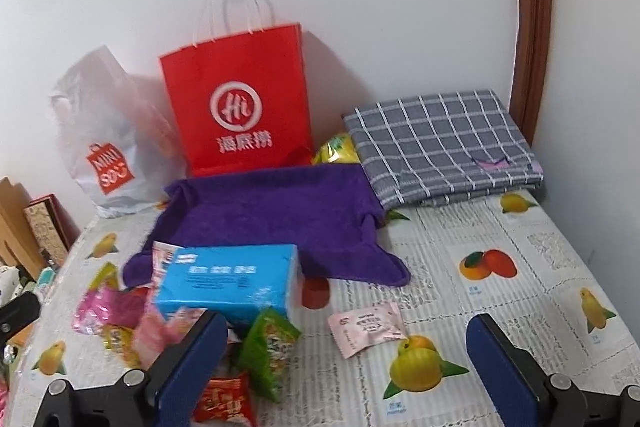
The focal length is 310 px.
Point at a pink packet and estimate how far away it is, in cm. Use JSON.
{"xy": [358, 330], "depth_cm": 29.4}
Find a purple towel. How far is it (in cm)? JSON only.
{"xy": [327, 211], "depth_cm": 46.6}
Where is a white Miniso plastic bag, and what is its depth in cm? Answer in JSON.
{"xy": [122, 152], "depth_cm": 41.8}
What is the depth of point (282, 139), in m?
0.491
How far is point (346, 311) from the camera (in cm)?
33.2
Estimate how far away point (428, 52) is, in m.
0.523
